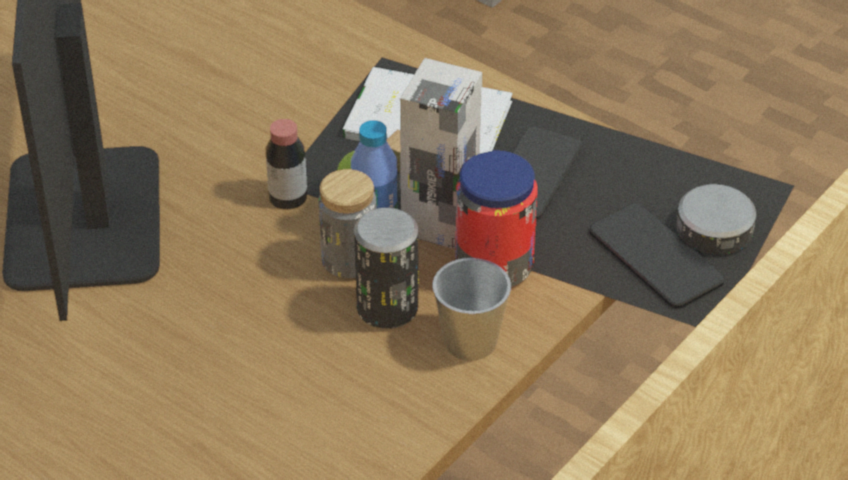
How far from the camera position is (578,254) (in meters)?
2.193

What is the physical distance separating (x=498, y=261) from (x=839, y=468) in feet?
1.469

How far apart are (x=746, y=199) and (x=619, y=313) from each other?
0.937 metres

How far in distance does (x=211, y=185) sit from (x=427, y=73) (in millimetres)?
320

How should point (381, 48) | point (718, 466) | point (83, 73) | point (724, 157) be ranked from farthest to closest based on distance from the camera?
point (724, 157) > point (381, 48) > point (83, 73) > point (718, 466)

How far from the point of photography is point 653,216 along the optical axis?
2.225 metres

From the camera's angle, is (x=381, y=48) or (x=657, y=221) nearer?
(x=657, y=221)

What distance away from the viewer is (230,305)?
213.8 cm

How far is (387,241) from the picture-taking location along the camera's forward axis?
6.671ft

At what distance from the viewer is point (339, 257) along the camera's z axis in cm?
213.9

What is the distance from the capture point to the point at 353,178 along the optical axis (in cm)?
211.5

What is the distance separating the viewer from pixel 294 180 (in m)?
2.217

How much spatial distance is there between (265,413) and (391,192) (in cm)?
29.2

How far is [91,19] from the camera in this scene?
2495mm

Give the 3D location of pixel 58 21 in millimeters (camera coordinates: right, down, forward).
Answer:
(-374, -224, 2039)

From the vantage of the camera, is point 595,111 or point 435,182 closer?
point 435,182

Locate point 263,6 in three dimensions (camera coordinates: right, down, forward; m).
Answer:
(-0.203, -0.295, 2.514)
